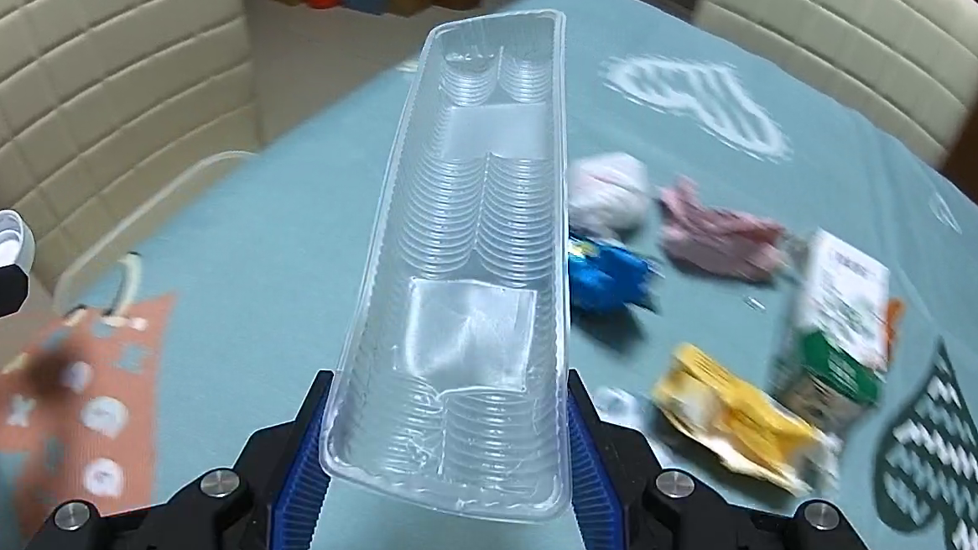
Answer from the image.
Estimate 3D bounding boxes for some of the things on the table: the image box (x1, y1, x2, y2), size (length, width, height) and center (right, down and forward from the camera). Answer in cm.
yellow crumpled wrapper: [652, 343, 832, 495], [9.2, 3.5, 2.8], [11.0, 6.8, 19.6] cm

